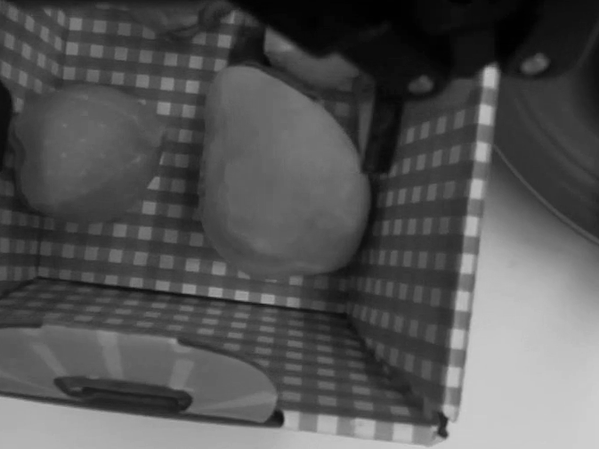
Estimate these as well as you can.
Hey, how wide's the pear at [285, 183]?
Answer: Something like 6.0 cm.
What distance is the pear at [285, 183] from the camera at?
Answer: Estimated at 21.7 cm.
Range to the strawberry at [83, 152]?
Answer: Looks like 22.1 cm.
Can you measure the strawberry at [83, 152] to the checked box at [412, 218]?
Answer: About 11.3 cm, straight-line.
